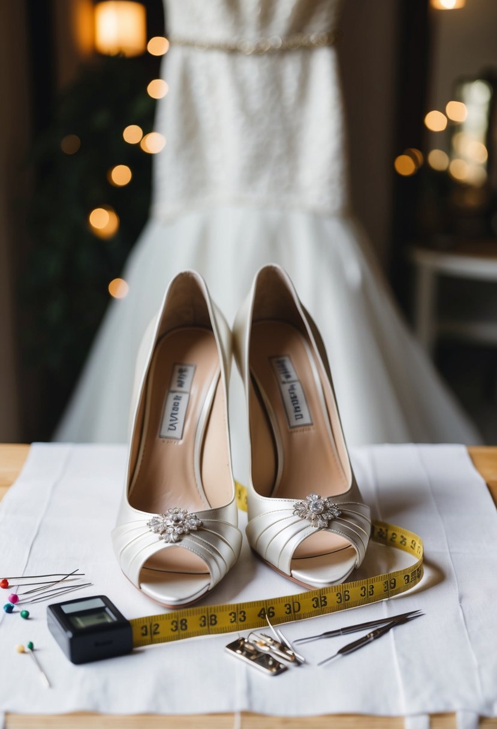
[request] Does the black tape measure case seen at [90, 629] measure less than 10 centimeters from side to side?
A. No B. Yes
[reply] B.
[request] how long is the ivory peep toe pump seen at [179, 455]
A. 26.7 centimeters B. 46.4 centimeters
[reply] A.
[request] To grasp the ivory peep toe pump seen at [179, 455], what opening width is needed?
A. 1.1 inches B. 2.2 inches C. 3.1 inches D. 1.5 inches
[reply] C.
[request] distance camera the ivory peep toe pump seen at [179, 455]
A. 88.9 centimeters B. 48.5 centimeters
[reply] A.
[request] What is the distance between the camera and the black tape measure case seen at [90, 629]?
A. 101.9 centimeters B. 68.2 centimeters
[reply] B.
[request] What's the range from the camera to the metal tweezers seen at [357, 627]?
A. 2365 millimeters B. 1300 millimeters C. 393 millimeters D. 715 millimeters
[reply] D.
